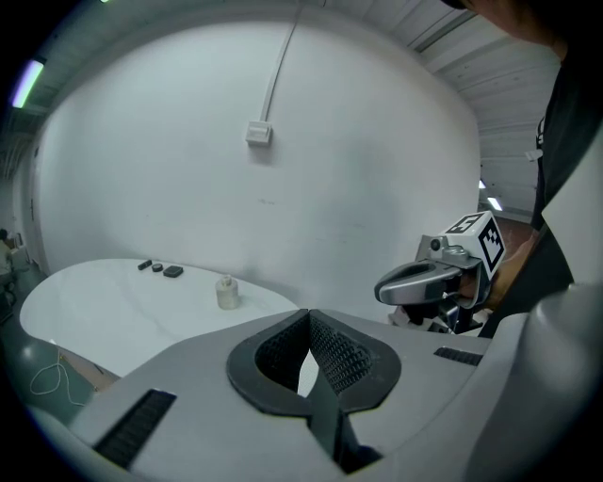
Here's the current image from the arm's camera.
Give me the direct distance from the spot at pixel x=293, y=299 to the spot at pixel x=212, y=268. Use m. It comes to 0.43 m.
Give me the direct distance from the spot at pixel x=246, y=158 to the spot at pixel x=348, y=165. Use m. It comes to 0.44 m.
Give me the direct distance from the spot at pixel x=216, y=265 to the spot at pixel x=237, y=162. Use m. It comes to 0.46 m.
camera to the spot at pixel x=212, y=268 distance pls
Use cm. Somewhere near 59 cm.
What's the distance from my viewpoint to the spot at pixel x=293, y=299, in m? Looks like 0.71 m.
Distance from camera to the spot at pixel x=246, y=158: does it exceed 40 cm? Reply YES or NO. YES
